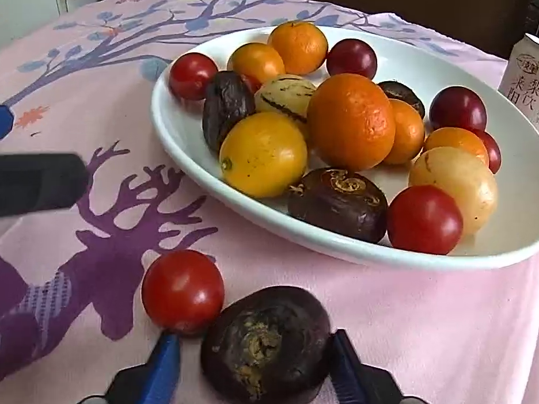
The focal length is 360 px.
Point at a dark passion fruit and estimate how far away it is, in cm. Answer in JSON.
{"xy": [266, 349], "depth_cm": 10.8}
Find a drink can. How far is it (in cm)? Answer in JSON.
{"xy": [538, 87], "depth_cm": 19.7}
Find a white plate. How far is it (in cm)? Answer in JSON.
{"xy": [535, 208], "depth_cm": 14.6}
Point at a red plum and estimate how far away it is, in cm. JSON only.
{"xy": [182, 292], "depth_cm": 11.6}
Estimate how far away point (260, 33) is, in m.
0.251
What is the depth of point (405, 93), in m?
0.201
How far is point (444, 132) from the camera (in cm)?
15.8
